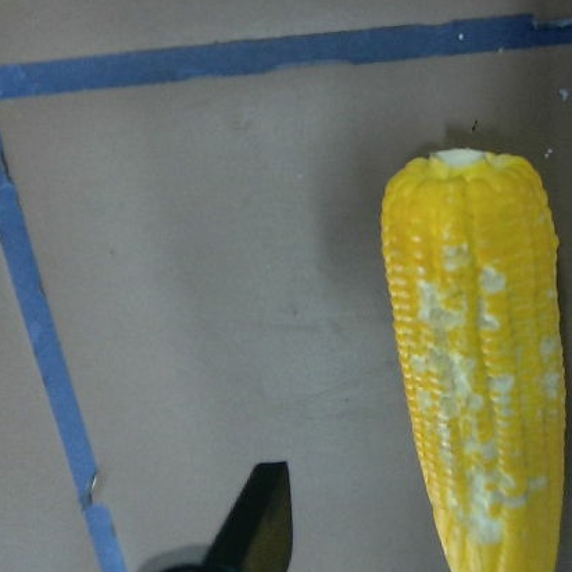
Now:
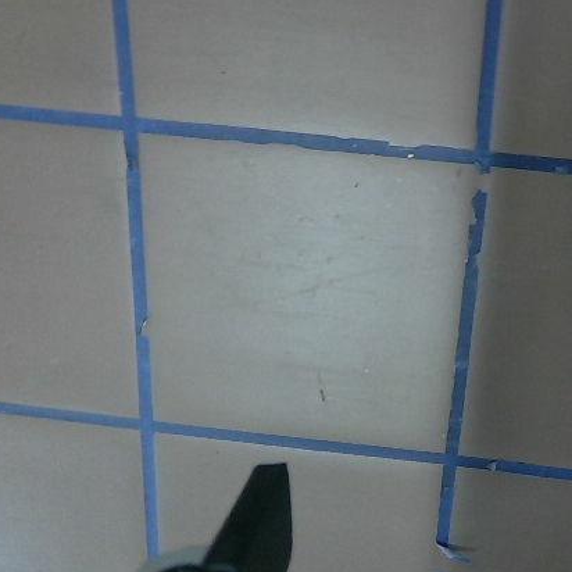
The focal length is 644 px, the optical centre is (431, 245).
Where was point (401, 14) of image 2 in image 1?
out of view
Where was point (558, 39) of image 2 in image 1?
out of view
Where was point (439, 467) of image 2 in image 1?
out of view
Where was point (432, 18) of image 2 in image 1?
out of view
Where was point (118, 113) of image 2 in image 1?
out of view
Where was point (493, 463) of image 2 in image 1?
out of view
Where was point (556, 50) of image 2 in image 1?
out of view
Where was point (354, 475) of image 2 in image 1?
out of view
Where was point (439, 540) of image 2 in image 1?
out of view
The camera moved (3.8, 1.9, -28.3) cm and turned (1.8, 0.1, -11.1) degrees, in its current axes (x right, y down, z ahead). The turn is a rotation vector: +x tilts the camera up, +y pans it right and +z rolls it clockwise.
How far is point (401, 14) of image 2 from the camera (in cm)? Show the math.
Match in image 1: out of view, so can't triangulate
Depth ≈ 46.5 cm
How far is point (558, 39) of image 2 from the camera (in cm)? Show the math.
Match in image 1: out of view, so can't triangulate
Depth ≈ 46.5 cm
